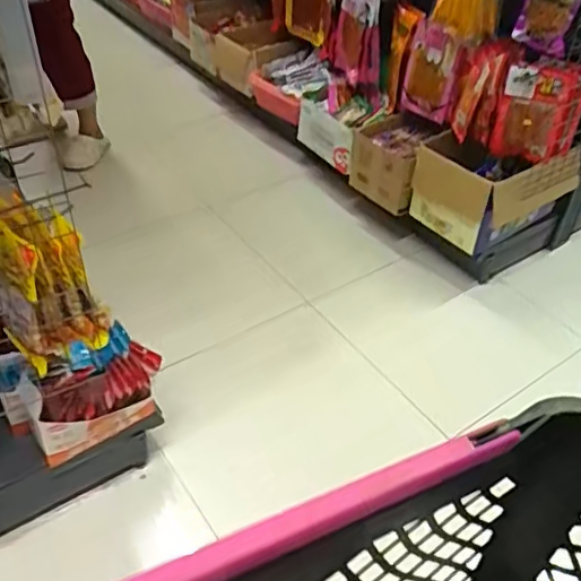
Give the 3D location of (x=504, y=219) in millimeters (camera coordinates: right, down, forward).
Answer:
(641, -211, 1864)

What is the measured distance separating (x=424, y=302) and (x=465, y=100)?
2.041 feet

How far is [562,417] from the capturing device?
0.585 metres

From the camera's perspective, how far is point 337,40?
92.39 inches

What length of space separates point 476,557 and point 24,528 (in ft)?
3.329

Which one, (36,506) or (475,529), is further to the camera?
(36,506)

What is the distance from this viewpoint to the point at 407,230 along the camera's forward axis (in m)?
2.219

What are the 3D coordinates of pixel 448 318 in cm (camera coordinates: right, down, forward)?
(49.3, 8.6, 196.4)

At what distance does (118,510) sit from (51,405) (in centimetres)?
32.6

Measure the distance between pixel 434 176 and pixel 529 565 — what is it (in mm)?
1413

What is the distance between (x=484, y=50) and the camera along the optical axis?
1793mm

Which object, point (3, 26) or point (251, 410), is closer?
point (3, 26)

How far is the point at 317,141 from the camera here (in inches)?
95.69

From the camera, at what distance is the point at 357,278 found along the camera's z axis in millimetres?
2039

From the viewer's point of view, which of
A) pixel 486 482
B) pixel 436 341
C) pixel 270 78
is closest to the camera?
pixel 486 482

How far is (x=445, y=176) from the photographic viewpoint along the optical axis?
192.7 cm

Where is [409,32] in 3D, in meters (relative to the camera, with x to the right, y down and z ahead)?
(0.383, -0.829, 1.995)

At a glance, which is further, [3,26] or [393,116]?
[393,116]

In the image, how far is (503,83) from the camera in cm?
175.0

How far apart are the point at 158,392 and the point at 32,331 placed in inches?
21.48

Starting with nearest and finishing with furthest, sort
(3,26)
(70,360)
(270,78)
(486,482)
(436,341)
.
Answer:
(486,482) → (3,26) → (70,360) → (436,341) → (270,78)

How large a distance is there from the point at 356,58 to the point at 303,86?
0.276 meters

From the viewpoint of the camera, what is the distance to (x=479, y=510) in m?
0.638
